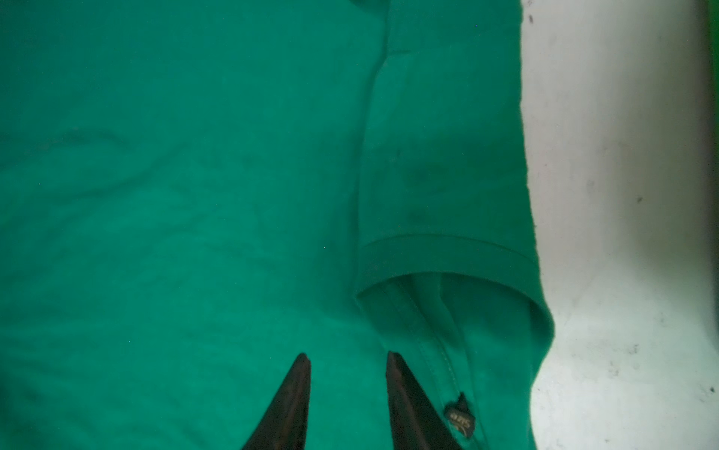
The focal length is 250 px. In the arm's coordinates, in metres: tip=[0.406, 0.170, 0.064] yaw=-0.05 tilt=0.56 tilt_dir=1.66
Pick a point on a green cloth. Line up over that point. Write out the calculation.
Green cloth: pixel (263, 166)
Spot straight below the gripper: (349, 328)
Offset right in the picture: about -0.050 m
Offset up in the picture: about 0.088 m
Picture right, in the arm's axes = (cos(yaw), sin(yaw)) = (cos(-0.05), sin(-0.05)) = (0.999, -0.050)
Picture up, in the arm's axes = (-sin(yaw), cos(yaw)) = (0.050, 0.999)
Move = offset right * picture right + offset up * picture up = -0.050 * (0.999, -0.050) + 0.088 * (0.050, 0.999) = (-0.046, 0.090) m
Goal = tip + move = (0.406, 0.170) + (-0.046, 0.090) = (0.360, 0.260) m
Length of the move = sqrt((-0.046)^2 + 0.090^2) = 0.101 m
Lined up already (within 0.02 m)? 0.101 >= 0.02, so no
